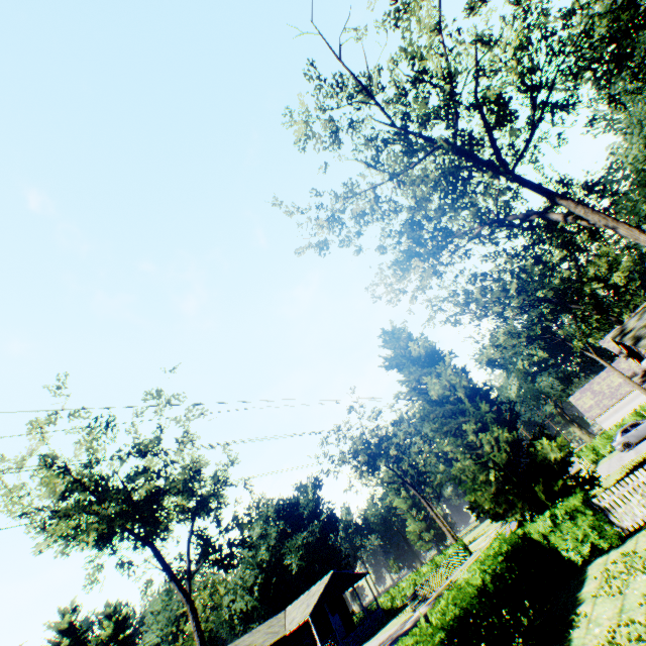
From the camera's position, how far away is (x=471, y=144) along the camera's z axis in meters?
14.7

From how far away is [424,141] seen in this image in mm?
17625

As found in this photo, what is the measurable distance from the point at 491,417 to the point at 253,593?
50.6 meters

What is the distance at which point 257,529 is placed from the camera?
60.5 m

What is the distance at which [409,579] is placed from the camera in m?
41.0

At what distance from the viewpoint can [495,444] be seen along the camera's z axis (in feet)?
62.6

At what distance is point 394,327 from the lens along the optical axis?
25391mm

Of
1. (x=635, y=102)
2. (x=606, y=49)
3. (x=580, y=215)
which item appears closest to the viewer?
(x=580, y=215)

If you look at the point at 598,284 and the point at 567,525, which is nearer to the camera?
the point at 567,525

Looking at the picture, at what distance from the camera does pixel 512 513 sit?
17.1m

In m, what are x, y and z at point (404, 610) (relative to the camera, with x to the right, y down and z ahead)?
(8.63, 30.51, 34.31)

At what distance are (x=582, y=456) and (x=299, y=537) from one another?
138ft

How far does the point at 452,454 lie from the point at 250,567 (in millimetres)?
50333

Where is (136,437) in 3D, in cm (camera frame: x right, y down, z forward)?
(-1359, 836, 2358)

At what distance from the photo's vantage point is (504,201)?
20.1 metres

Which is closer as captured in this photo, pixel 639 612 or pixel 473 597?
pixel 639 612

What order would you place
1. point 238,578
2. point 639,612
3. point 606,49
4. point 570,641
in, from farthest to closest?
point 238,578, point 606,49, point 570,641, point 639,612

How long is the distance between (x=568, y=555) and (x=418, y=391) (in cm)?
1206

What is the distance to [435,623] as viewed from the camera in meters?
7.77

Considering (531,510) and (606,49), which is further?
(606,49)

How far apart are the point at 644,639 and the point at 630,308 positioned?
98.2 m

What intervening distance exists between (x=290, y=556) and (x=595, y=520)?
55184 mm

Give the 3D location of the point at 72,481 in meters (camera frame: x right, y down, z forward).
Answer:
(-17.06, 10.81, 21.97)
